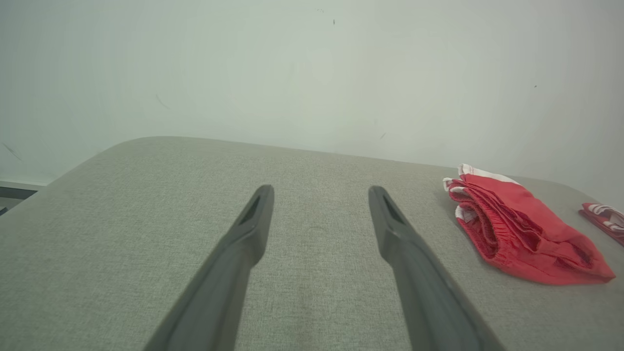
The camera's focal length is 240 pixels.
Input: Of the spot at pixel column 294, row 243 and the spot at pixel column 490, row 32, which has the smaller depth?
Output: spot at pixel column 294, row 243
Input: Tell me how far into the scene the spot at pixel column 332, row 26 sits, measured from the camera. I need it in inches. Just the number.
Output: 20.6
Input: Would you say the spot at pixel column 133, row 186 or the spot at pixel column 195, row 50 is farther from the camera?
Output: spot at pixel column 195, row 50
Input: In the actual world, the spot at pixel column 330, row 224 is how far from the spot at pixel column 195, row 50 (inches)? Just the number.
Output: 20.6
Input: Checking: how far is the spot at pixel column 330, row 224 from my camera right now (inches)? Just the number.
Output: 10.9
